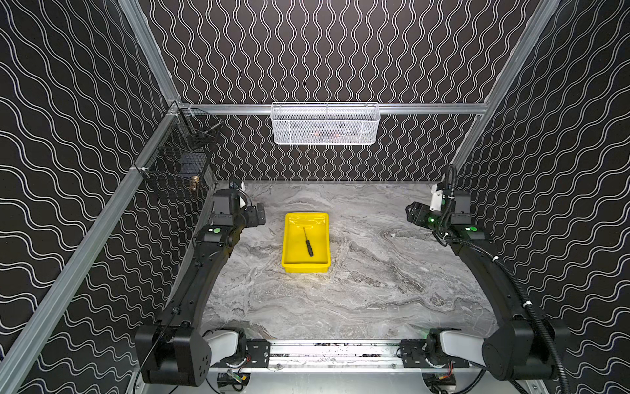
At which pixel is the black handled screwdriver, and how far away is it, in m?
(310, 253), 0.965 m
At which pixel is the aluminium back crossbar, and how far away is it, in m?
(203, 109), 0.938 m
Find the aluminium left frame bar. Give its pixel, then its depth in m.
(72, 260), 0.533 m
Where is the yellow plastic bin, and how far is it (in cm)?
(296, 257), 95.9 cm
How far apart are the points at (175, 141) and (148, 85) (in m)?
0.208
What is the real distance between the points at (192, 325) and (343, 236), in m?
0.705
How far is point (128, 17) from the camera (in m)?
0.711
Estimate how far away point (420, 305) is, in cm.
86.1
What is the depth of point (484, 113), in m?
0.946
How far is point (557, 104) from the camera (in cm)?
67.2
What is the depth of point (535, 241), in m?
0.743
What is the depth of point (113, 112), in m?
0.655
